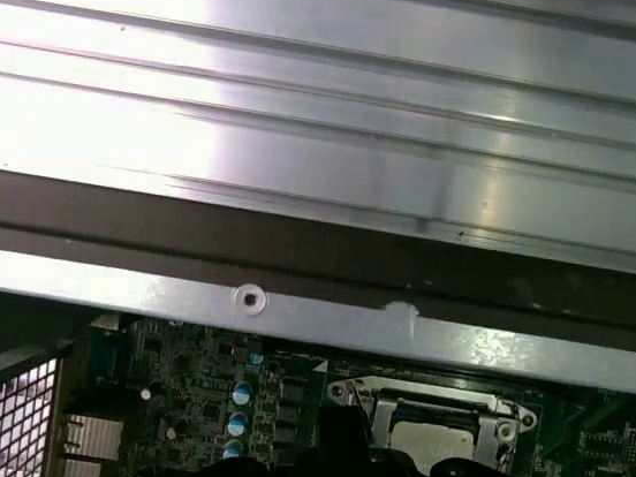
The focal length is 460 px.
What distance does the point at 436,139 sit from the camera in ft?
0.787

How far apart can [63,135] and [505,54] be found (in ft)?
0.756

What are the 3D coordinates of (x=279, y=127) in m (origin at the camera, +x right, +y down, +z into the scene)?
(-0.020, -0.057, 0.237)

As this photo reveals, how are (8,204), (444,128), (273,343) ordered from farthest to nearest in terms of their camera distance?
(444,128) > (273,343) > (8,204)

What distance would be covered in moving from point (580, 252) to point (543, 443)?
0.098 metres

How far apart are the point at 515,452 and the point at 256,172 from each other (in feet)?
0.621

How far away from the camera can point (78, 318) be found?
146 millimetres

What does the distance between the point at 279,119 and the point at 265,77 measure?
0.072ft

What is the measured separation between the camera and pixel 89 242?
6.9 centimetres

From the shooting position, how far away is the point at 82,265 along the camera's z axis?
0.069 m

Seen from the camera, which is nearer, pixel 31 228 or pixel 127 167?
pixel 31 228

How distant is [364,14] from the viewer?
0.233m

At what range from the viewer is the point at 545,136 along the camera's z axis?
242 mm

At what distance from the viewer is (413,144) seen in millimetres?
240

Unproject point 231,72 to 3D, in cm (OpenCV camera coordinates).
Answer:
(-4.5, -8.5, 23.4)

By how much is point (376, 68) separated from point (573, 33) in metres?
0.104

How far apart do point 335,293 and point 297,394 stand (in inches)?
6.30

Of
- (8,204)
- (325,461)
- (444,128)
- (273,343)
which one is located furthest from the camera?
(444,128)

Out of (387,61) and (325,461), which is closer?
(325,461)

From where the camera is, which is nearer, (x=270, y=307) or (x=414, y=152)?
(x=270, y=307)

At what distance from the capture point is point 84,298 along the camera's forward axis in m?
0.070

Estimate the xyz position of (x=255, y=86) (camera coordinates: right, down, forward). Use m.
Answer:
(-0.032, -0.078, 0.235)

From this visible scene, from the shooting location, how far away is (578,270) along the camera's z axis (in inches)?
2.75
